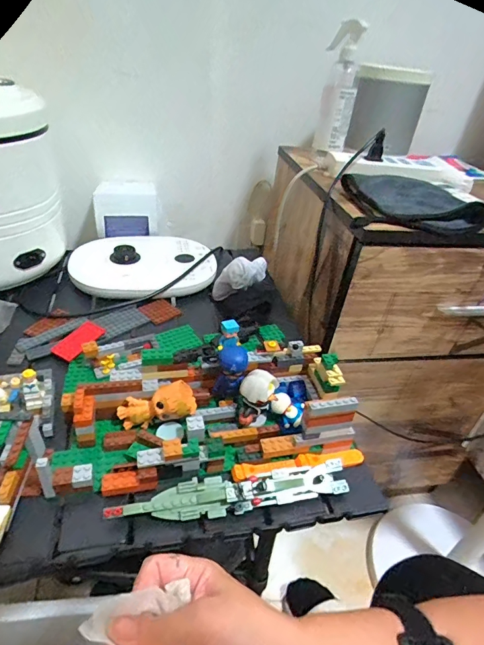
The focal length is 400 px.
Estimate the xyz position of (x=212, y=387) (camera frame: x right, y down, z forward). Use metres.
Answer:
(-0.033, 0.073, 0.452)

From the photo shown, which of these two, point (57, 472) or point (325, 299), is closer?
point (57, 472)

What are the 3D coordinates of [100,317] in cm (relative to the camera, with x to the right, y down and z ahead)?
(-20.6, -0.7, 58.8)

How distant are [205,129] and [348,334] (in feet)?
1.802

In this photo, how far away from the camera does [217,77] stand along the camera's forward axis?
76.6cm

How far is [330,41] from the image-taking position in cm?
64.5

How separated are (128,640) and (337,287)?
17.48 inches

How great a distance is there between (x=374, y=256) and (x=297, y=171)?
272 millimetres

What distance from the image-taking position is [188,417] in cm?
40.1

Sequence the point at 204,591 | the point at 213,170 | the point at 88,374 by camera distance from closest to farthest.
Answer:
the point at 204,591, the point at 88,374, the point at 213,170

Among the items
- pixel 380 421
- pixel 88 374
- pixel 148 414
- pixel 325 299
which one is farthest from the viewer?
pixel 380 421

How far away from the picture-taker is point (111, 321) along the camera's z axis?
578 millimetres

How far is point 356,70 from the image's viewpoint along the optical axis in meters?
0.653

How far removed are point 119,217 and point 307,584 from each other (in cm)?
75.7

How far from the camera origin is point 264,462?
0.401 metres

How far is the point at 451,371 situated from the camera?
666 mm

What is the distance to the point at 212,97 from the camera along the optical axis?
792 millimetres

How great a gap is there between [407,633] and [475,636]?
4.3 cm

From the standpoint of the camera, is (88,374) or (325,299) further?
(325,299)

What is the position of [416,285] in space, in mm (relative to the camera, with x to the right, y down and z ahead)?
(236, -51, 547)

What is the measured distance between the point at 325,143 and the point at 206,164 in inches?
11.50

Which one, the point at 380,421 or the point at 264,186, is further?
the point at 264,186

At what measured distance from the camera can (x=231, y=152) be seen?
85.4cm
